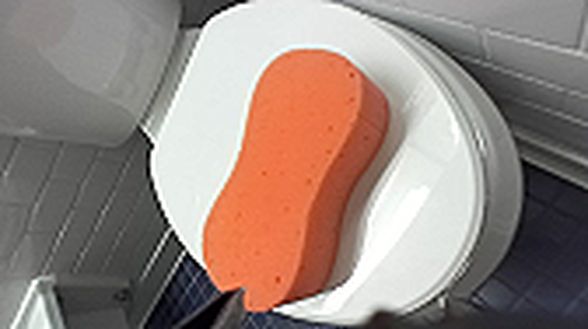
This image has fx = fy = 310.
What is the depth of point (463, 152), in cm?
23.2
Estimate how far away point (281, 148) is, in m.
0.26
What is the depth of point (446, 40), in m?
0.34
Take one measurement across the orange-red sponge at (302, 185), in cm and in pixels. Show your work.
Physical size ≈ 10.3 cm
Edge pixels: (238, 160), (345, 203)
Apparent size = sqrt((345 - 238)^2 + (203 - 160)^2) = 115 px
